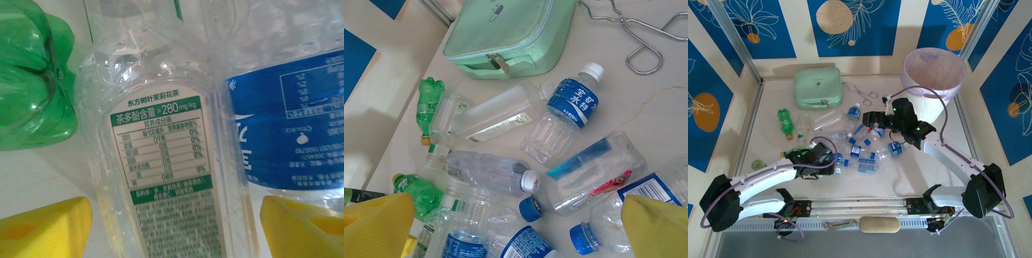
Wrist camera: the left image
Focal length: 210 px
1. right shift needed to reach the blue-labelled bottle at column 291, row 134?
yes
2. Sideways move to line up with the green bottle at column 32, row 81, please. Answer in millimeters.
left by 49 mm
